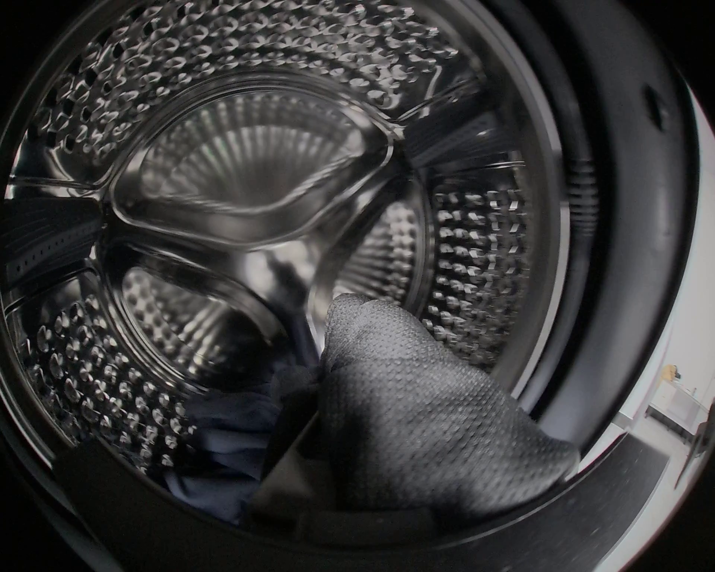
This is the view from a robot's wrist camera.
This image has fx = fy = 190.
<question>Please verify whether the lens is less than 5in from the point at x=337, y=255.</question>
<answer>No</answer>
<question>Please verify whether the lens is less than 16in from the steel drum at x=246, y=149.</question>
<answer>Yes</answer>
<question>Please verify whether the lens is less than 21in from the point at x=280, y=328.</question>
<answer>Yes</answer>
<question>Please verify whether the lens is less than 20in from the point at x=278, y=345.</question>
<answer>Yes</answer>
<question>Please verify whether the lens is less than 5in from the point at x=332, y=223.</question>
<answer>No</answer>
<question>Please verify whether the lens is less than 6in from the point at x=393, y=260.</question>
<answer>No</answer>
